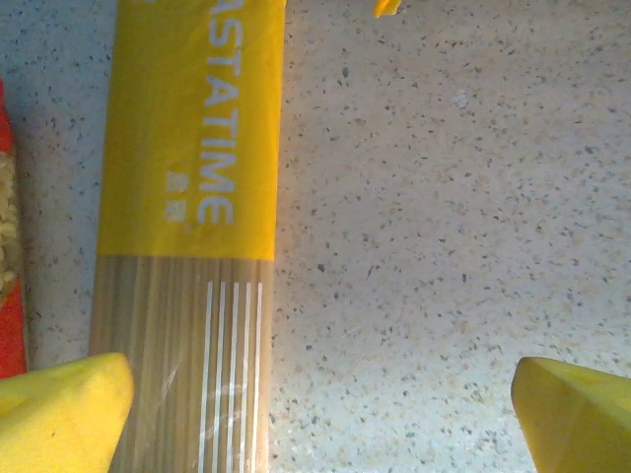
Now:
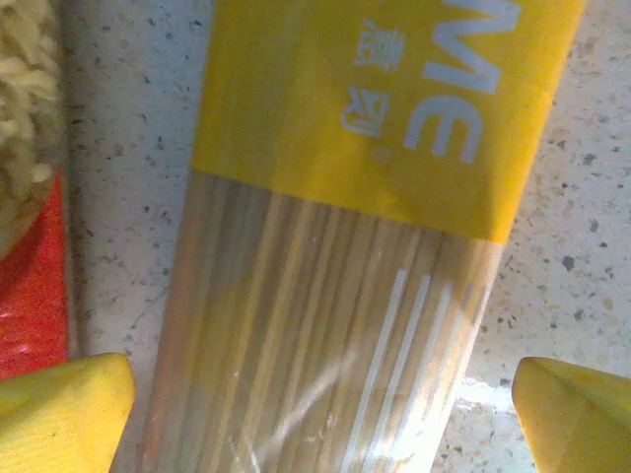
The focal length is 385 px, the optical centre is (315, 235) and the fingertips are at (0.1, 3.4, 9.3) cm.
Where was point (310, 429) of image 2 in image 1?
[179, 385]
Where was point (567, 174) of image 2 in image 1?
[305, 221]
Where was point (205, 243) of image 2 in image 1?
[107, 293]
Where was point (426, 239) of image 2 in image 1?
[220, 263]
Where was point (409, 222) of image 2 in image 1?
[209, 256]
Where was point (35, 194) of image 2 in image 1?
[4, 289]
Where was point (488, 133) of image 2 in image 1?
[236, 208]
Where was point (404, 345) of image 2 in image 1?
[220, 322]
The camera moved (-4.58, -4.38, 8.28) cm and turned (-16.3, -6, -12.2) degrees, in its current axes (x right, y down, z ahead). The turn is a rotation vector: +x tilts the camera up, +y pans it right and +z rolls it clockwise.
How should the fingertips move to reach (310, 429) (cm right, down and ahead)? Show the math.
In image 1: (179, 385)
Lens distortion: small
Without the rotation = (179, 385) rotated by (16.3, 6, 12.2) degrees = (214, 242)
Shift in y = 242 - 429 = -187 px
Pixels from centre = 242 - 235 = 7 px
Depth = (focal length * move down - pixels from centre * move ahead) / shift = (385 * (-4.38) - 7 * 8.28) / (-187) = (-1686.3 - 57.96) / (-187) = -1744.26 / (-187) = 9.3 cm
Right of the camera = (x - centre x) * depth / focal length = (310 - 315) * 9.3 / 385 = -0.1 cm
Down from the camera = (y - centre y) * depth / focal length = (429 - 235) * 9.3 / 385 = 4.7 cm
Offset = (right, down, depth) - fingertips = (-0.1, 4.7, 9.3) - (0.1, 3.4, 9.3) = (-0.2, 1.3, 0.0) cm
Would closing now pinch that exact spot? maybe
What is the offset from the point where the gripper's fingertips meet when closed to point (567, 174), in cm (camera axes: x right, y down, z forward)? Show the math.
In image 1: (305, 221)
Lens distortion: small
Without the rotation = (305, 221) rotated by (16.3, 6, 12.2) degrees = (361, 110)
Shift in x = 361 - 567 = -206 px
Pixels from centre = 361 - 315 = 46 px
Depth = (focal length * move right - pixels from centre * move ahead) / shift = (385 * (-4.58) - 46 * 8.28) / (-206) = (-1763.3 - 380.88) / (-206) = -2144.18 / (-206) = 10.4 cm
Right of the camera = (x - centre x) * depth / focal length = (567 - 315) * 10.4 / 385 = 6.8 cm
Down from the camera = (y - centre y) * depth / focal length = (174 - 235) * 10.4 / 385 = -1.6 cm
Offset = (right, down, depth) - fingertips = (6.8, -1.6, 10.4) - (0.1, 3.4, 9.3) = (6.7, -5.0, 1.1) cm
Would closing now pinch that exact spot? no
